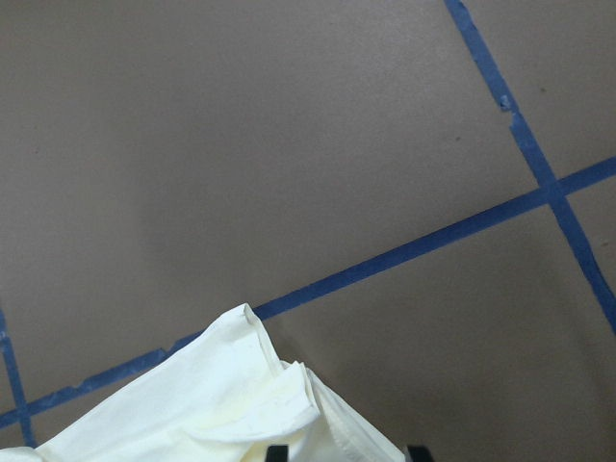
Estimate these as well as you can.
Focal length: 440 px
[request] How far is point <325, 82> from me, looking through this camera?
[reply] approximately 29.8 cm
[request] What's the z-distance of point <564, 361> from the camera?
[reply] approximately 24.4 cm
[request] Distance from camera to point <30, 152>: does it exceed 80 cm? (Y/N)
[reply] N
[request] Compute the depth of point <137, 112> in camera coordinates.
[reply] approximately 33.3 cm
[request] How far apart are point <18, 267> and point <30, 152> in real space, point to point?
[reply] approximately 9.1 cm
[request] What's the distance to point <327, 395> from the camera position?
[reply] approximately 24.5 cm
